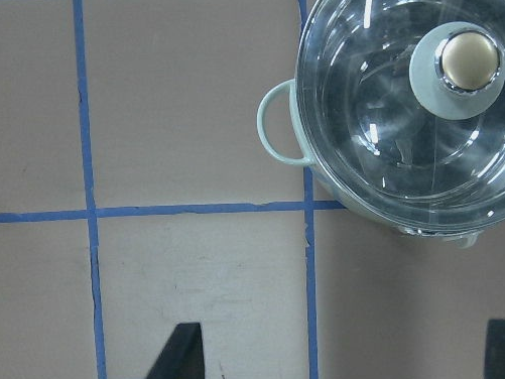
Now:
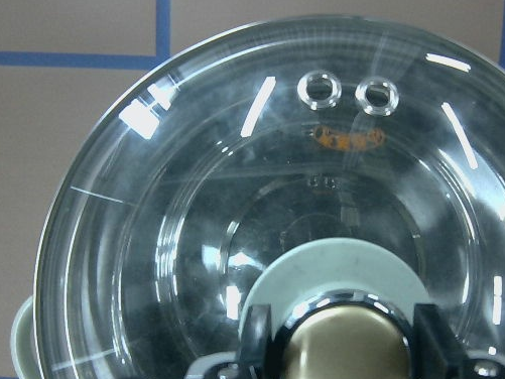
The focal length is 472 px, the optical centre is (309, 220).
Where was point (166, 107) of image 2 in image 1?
out of view
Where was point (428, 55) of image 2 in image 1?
out of view
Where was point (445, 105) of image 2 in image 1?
out of view
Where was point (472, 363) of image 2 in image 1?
on the gripper
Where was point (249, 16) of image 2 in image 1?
out of view
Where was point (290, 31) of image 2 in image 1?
out of view
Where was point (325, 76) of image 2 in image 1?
out of view
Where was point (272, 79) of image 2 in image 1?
out of view
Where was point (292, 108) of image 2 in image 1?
out of view
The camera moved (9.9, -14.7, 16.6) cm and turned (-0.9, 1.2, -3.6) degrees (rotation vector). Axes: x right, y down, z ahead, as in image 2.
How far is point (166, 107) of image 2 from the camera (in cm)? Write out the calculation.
In image 1: out of view, so can't triangulate
Depth by eye ≈ 18.9 cm
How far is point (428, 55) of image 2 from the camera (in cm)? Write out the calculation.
In image 1: out of view, so can't triangulate
Depth by eye ≈ 19.0 cm
